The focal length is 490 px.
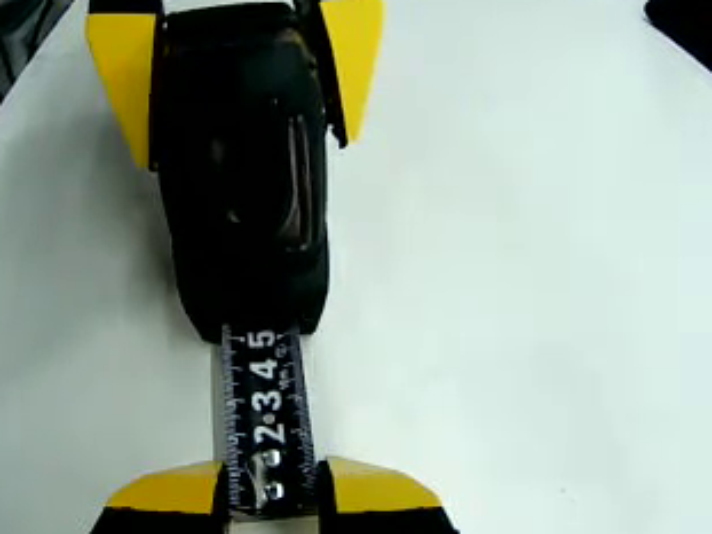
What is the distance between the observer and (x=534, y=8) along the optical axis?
1.180 feet

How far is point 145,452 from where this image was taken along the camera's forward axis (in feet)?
0.405

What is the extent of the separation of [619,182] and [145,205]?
224 mm

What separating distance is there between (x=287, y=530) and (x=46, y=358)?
0.096 m

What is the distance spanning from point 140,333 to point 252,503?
69 mm

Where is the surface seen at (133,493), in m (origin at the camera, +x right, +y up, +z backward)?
(-0.041, -0.046, -0.081)

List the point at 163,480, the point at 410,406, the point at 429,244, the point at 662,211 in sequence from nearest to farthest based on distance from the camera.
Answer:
the point at 163,480 < the point at 410,406 < the point at 429,244 < the point at 662,211

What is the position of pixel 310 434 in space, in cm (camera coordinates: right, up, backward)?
(-1.1, -4.5, -12.6)

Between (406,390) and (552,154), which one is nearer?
(406,390)

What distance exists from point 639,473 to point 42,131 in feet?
1.002

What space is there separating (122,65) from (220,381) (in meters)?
0.099

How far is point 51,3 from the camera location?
1037 millimetres

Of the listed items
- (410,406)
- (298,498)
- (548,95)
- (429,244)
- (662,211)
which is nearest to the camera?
(298,498)

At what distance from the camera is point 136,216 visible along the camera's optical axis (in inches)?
7.04

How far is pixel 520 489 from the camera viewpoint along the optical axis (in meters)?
0.128

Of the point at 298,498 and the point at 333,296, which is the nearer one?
the point at 298,498

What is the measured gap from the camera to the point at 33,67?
25.4cm

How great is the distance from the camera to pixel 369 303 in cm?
16.4

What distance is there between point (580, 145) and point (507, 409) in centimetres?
15.7

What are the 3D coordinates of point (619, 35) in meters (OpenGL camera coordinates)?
(0.245, 0.194, -0.352)

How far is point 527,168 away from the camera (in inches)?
8.54

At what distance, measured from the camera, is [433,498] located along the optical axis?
0.284ft

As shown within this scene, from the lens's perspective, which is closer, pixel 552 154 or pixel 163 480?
pixel 163 480
